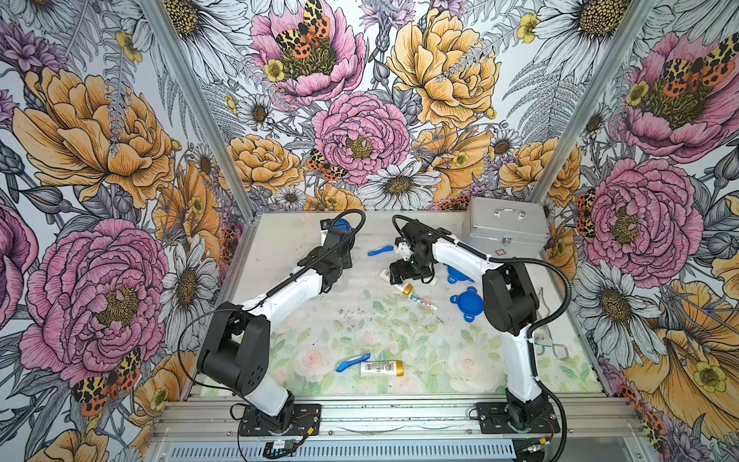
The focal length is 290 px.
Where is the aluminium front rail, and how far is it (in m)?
(429, 432), 0.747 m
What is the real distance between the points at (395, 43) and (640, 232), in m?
0.81
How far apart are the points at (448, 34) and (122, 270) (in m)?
0.99
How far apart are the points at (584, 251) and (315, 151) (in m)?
0.97
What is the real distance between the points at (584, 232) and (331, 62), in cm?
94.4
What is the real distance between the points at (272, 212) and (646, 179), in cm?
124.7
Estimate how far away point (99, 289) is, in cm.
59.5
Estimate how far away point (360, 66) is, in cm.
84.7
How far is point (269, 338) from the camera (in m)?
0.47
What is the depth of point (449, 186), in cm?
118.1
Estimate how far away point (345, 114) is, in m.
0.95
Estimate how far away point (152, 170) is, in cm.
73.0
